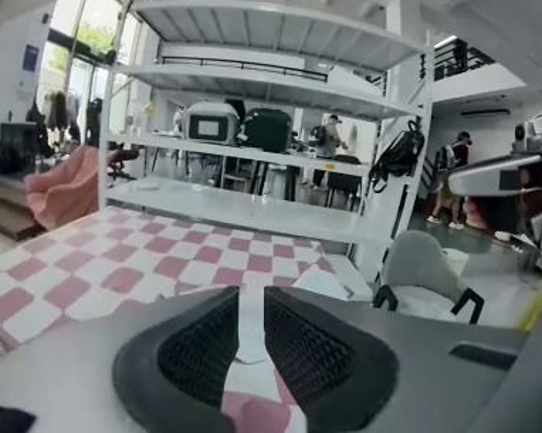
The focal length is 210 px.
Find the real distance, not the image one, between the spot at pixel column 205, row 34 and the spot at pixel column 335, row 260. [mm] It's about 2198 millimeters.
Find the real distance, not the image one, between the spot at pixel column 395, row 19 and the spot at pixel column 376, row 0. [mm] It's about 304 millimeters.
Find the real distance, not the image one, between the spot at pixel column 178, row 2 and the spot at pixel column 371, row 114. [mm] It's about 1543 millimeters.
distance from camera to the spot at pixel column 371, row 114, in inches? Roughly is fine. 57 inches from the camera.
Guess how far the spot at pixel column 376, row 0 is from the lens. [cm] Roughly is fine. The camera is 130 centimeters from the spot at pixel column 376, row 0.
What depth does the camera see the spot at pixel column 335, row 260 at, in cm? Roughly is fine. That's 195 centimeters.
